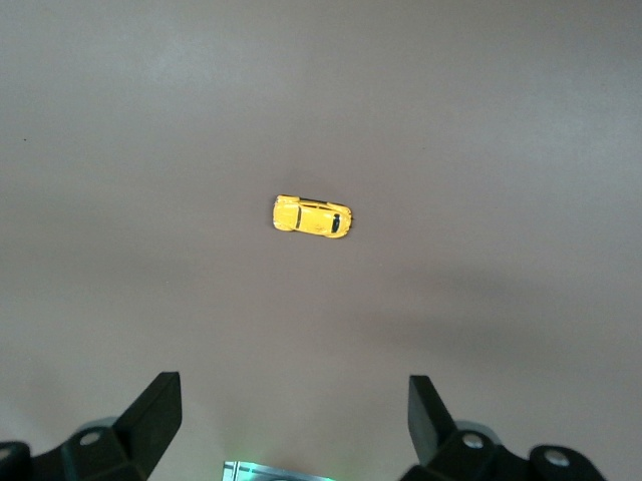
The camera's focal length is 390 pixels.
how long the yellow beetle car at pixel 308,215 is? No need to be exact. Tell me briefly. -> around 4 inches
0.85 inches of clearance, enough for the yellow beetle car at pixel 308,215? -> No.
